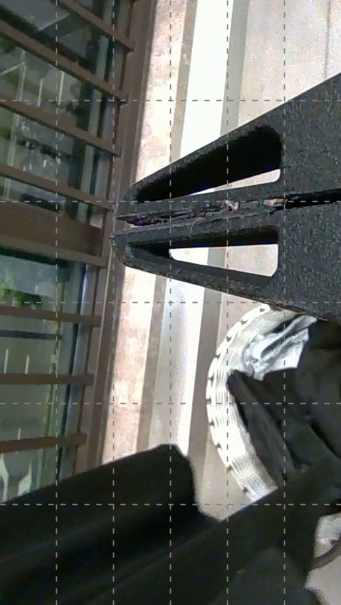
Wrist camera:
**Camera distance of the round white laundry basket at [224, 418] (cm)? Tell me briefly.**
89.7 centimetres or so.

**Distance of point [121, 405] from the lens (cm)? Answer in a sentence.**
The camera is 110.1 centimetres from point [121, 405].

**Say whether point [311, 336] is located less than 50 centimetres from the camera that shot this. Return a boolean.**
False

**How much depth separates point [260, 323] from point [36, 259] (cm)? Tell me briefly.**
About 15.9 centimetres.

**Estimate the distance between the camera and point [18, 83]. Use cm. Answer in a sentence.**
It's about 94.1 centimetres away.

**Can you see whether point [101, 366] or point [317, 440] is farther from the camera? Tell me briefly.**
Point [101, 366], by depth.

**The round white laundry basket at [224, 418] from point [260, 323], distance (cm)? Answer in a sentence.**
It's about 18.0 centimetres.

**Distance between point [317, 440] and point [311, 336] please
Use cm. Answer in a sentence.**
It comes to 15.7 centimetres.

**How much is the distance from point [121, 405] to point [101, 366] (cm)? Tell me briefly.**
Best guess: 9.5 centimetres.

